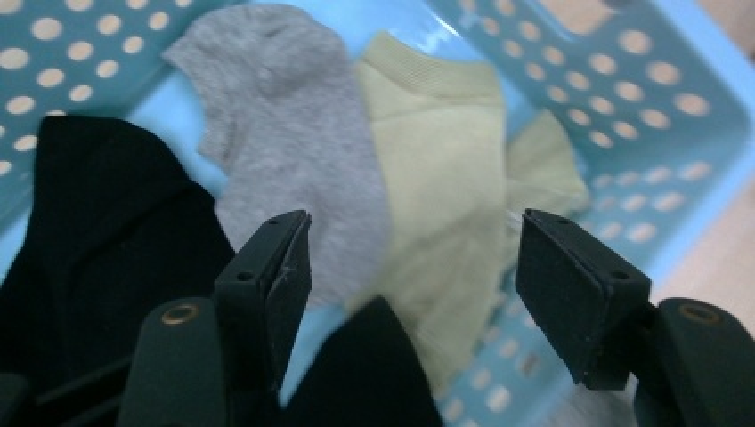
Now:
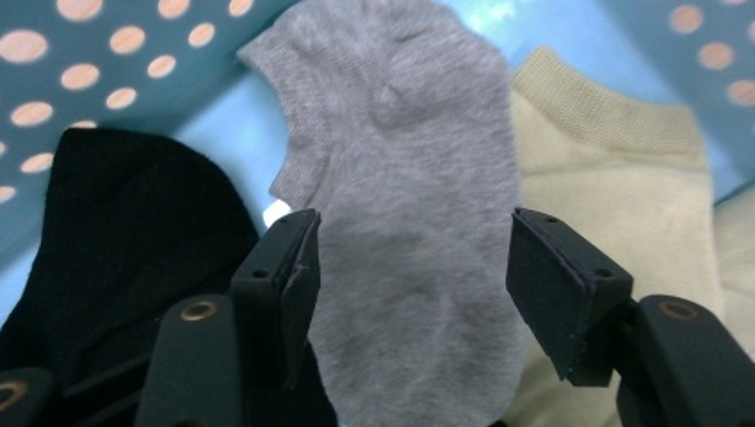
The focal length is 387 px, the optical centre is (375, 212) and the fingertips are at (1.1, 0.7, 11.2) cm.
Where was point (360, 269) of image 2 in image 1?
[262, 194]
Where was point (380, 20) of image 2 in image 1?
[259, 23]
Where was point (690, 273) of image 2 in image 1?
[487, 171]
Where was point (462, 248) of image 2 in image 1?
[332, 172]
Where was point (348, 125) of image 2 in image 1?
[244, 97]
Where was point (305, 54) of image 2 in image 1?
[206, 51]
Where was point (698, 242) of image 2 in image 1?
[494, 152]
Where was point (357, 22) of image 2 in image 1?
[242, 26]
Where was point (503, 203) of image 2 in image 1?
[356, 139]
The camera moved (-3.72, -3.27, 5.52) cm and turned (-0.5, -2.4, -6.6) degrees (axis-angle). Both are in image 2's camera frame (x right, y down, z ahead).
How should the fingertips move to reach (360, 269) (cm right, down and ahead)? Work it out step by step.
Same point in image 1: (262, 194)
Lens distortion: small
With the camera's turn undone = (262, 194) rotated by (0.5, 2.4, 6.6) degrees = (282, 179)
Disparity in y = 179 - 269 = -90 px
Pixels from centre = 179 - 212 = -33 px
Depth = (focal length * move down - pixels from centre * move ahead) / disparity = (387 * (-3.27) - (-33) * 5.52) / (-90) = (-1265.49 - (-182.16)) / (-90) = -1083.33 / (-90) = 12.0 cm
Right of the camera = (x - centre x) * depth / focal length = (360 - 375) * 12.0 / 387 = -0.5 cm
Down from the camera = (y - centre y) * depth / focal length = (269 - 212) * 12.0 / 387 = 1.8 cm
From the fingertips = (right, down, depth) - fingertips = (-0.5, 1.8, 12.0) - (1.1, 0.7, 11.2) = (-1.6, 1.1, 0.8) cm
If I closed now, would that point be between the fingertips? maybe
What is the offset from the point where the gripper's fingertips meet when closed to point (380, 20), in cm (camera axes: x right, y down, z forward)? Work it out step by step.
Same point in image 1: (259, 23)
Lens distortion: small
With the camera's turn undone = (259, 23) rotated by (0.5, 2.4, 6.6) degrees = (298, 10)
Disparity in x = 298 - 380 = -82 px
Pixels from centre = 298 - 375 = -77 px
Depth = (focal length * move right - pixels from centre * move ahead) / disparity = (387 * (-3.72) - (-77) * 5.52) / (-82) = (-1439.64 - (-425.04)) / (-82) = -1014.6 / (-82) = 12.4 cm
Right of the camera = (x - centre x) * depth / focal length = (380 - 375) * 12.4 / 387 = 0.2 cm
Down from the camera = (y - centre y) * depth / focal length = (20 - 212) * 12.4 / 387 = -6.2 cm
From the fingertips = (right, down, depth) - fingertips = (0.2, -6.2, 12.4) - (1.1, 0.7, 11.2) = (-0.9, -6.9, 1.2) cm
If I closed now, would that point be between the fingertips? no
